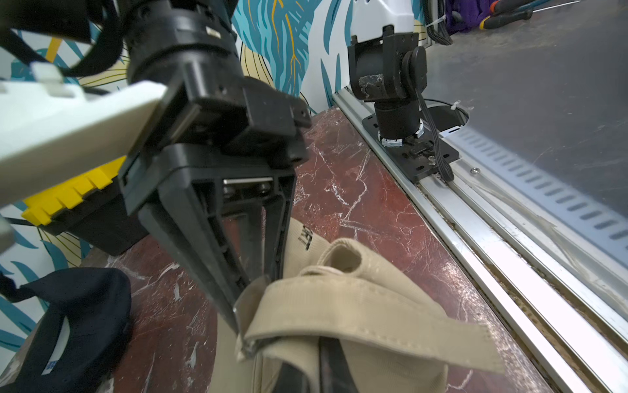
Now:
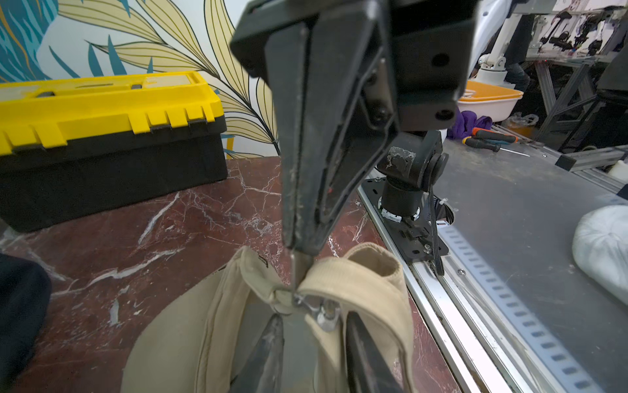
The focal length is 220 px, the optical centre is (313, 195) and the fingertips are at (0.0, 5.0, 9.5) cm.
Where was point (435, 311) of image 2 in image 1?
[446, 219]
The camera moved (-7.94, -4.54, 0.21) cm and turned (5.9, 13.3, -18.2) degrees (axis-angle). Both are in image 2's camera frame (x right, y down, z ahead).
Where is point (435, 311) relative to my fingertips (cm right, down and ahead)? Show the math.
Match in image 1: (446, 219)
Lens distortion: small
Corrected for the turn = (446, 219) rotated by (-5.9, -13.3, 18.2) degrees = (371, 268)
Parallax in x = 371 − 435 = -64 px
Pixels from centre = 371 − 313 = 58 px
Depth = (focal length × move right − pixels from centre × move ahead) ÷ parallax = (220 × (-7.94) − 58 × 0.21) ÷ (-64) = (-1746.8 − 12.18) ÷ (-64) = -1758.98 ÷ (-64) = 27.5 cm
Right of the camera ≈ 15.2 cm
Down from the camera ≈ 13.5 cm
Offset = (right, down, depth) − fingertips = (15.2, 13.5, 27.5) − (0.0, 5.0, 9.5) = (15.2, 8.5, 18.0) cm
Between the fingers? no
